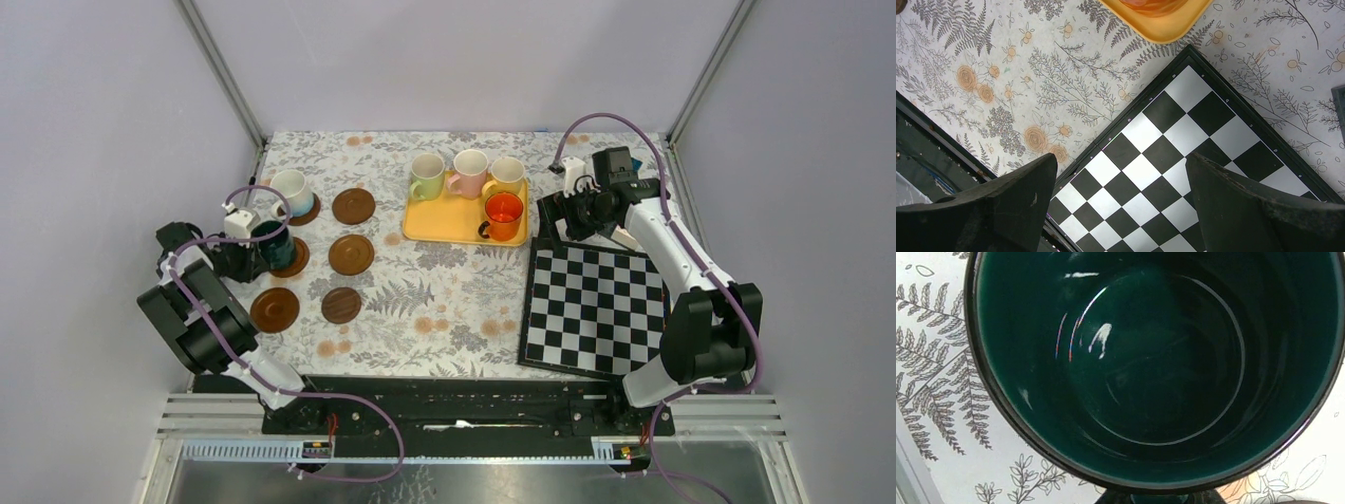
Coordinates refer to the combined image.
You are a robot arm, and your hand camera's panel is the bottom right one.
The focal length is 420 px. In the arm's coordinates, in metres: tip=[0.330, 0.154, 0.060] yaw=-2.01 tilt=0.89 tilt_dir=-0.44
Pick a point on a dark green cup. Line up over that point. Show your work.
Dark green cup: at (1157, 335)
Going straight down, the gripper lands at: (1166, 480)
Gap right in the image ≈ -0.004 m
Gap up in the image ≈ 0.050 m
Image right, in the arm's axes = (cos(yaw), sin(yaw)) = (cos(-2.01), sin(-2.01)) = (-0.425, -0.905)
Image up, in the arm's axes = (-sin(yaw), cos(yaw)) = (0.905, -0.425)
Move = gap right × image right + gap up × image up = -0.004 × (-0.425, -0.905) + 0.050 × (0.905, -0.425) = (0.047, -0.018) m
Goal = tip + move = (0.330, 0.154) + (0.047, -0.018) = (0.377, 0.136) m
Length of the move = √(0.047² + (-0.018)²) = 0.050 m
Lined up before moving (within 0.02 m)? 0.050 ≥ 0.02, so no
